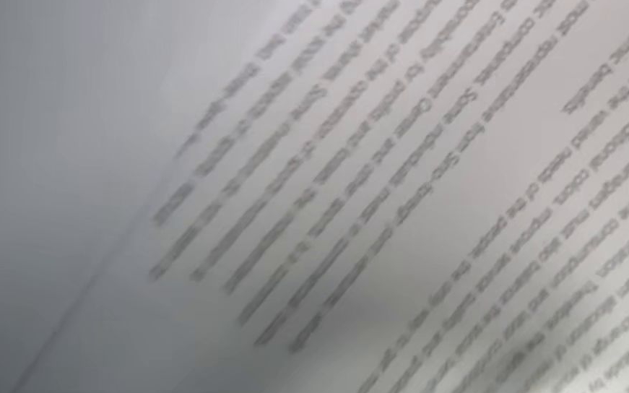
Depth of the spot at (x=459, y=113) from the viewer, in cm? 11 cm.
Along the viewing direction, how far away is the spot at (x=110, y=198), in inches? 4 in.
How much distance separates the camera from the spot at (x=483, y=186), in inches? 4 in.
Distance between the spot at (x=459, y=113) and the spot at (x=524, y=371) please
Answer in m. 0.06 m.
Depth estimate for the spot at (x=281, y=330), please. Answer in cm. 11 cm.
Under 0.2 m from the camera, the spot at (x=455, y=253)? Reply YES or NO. YES.
